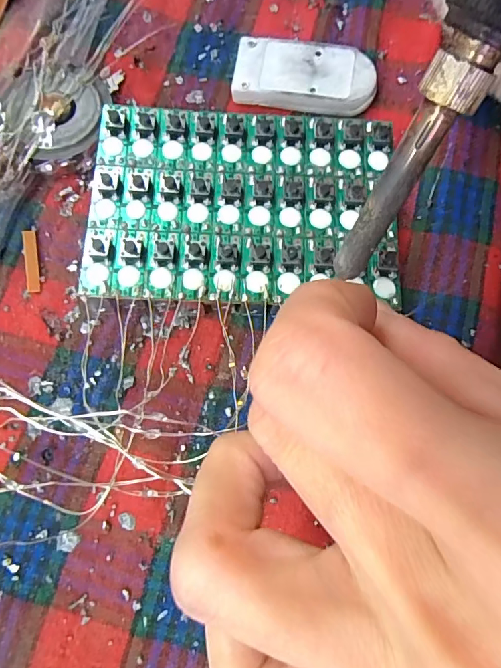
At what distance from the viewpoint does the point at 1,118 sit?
15.3cm

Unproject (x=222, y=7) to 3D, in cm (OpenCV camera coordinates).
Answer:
(-1.1, -13.0, 18.3)

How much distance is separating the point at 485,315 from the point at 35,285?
147 mm

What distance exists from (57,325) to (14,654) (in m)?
0.093

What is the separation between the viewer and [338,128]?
5.96 inches

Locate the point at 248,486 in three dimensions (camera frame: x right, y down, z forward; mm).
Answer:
(0, 29, 85)

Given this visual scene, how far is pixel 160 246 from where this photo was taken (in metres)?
0.132

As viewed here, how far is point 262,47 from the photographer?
0.168m

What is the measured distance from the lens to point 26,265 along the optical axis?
14.8 cm

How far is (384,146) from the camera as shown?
14.8 cm

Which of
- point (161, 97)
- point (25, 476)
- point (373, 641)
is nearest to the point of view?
point (373, 641)

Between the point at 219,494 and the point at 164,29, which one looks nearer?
the point at 219,494

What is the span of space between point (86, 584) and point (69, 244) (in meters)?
0.105

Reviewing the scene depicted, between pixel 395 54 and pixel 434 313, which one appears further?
pixel 395 54

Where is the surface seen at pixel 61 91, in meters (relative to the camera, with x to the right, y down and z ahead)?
(-0.065, -0.083, 0.156)

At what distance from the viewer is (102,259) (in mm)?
134

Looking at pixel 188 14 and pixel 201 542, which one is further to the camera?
pixel 188 14

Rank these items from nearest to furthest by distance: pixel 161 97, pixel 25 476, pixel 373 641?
pixel 373 641 < pixel 25 476 < pixel 161 97

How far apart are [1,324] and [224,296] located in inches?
2.90

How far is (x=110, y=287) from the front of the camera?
13.2 cm

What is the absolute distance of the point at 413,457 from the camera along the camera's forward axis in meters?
0.055

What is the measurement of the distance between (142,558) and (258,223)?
10.4cm
